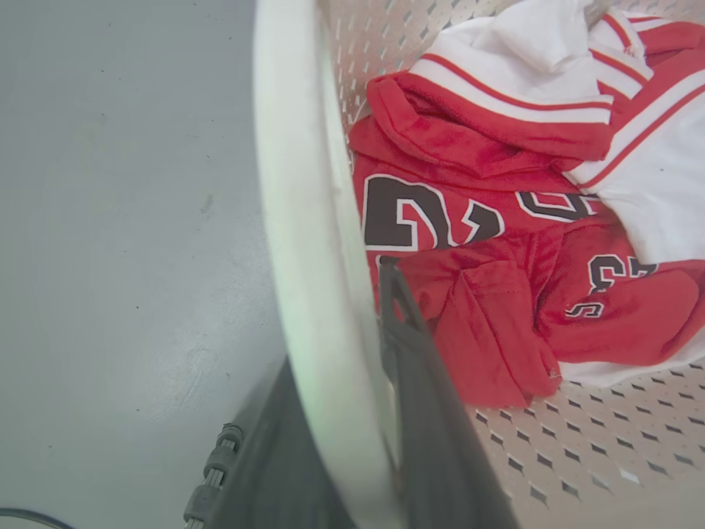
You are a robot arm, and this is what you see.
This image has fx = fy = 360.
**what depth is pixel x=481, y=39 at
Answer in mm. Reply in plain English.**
It's about 197mm away.

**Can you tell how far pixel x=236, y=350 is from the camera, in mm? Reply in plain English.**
Close to 245mm.

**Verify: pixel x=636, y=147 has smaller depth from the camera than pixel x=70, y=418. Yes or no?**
yes

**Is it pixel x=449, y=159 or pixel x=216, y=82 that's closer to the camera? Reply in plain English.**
Pixel x=449, y=159 is the nearer one.

